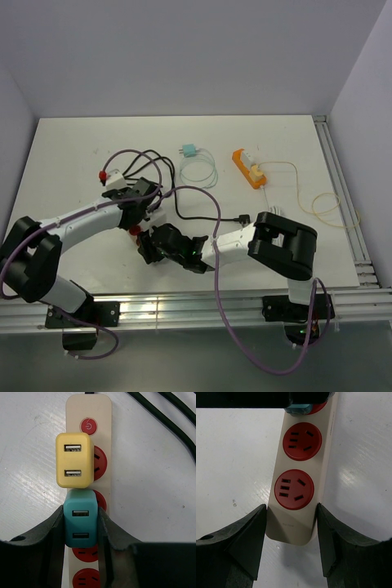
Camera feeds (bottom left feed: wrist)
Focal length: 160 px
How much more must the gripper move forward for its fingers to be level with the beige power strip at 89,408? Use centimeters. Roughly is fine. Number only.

8

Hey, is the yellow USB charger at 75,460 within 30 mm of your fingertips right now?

no

